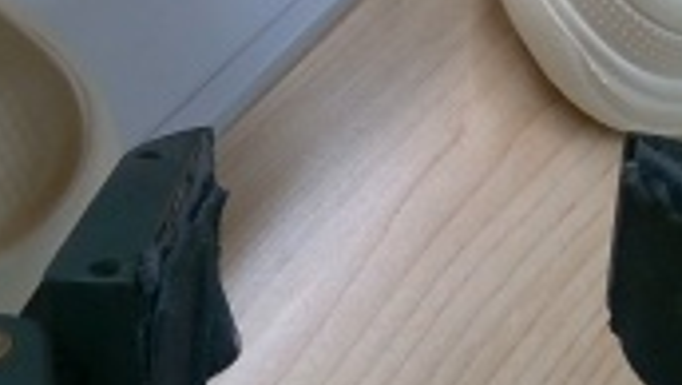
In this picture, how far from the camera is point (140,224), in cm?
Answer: Close to 8.4 cm.
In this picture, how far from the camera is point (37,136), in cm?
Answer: Close to 19.2 cm.
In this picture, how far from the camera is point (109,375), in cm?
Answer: Close to 7.7 cm.
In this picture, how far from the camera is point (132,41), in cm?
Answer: Close to 26.1 cm.
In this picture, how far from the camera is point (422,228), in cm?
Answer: Close to 25.8 cm.
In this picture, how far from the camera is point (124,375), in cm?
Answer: Close to 7.6 cm.
